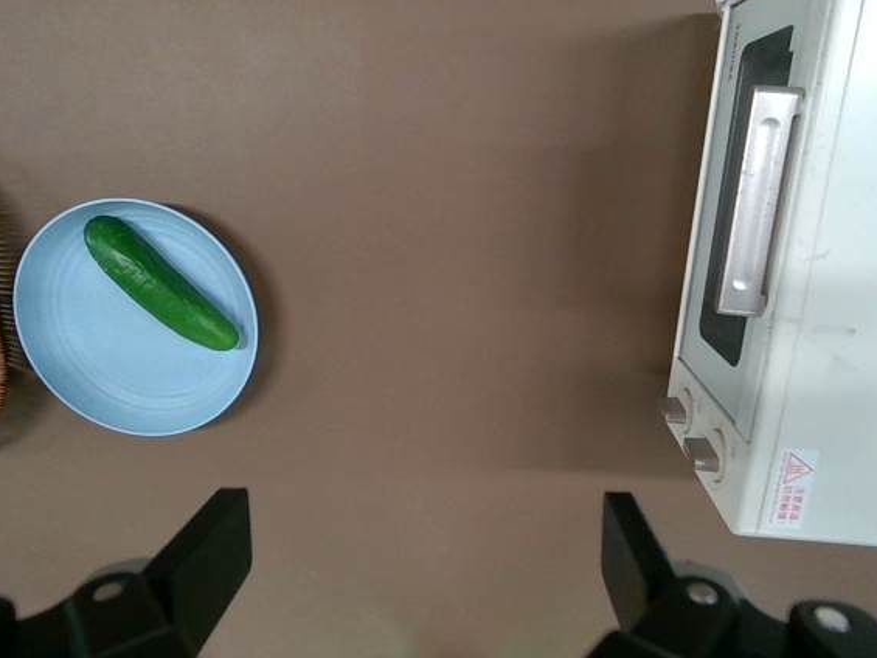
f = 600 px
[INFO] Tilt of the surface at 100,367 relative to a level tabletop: 12 degrees
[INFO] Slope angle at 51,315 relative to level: 30 degrees
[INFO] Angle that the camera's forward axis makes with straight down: 17 degrees
